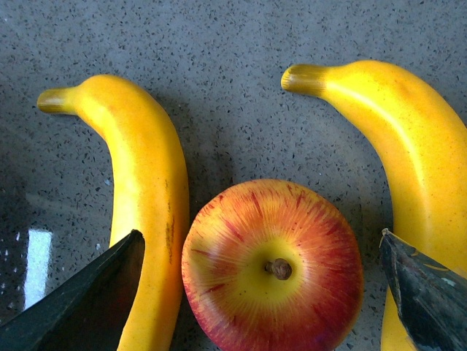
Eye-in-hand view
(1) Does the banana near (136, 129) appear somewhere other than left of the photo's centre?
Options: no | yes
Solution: no
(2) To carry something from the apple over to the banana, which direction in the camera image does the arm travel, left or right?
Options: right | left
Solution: left
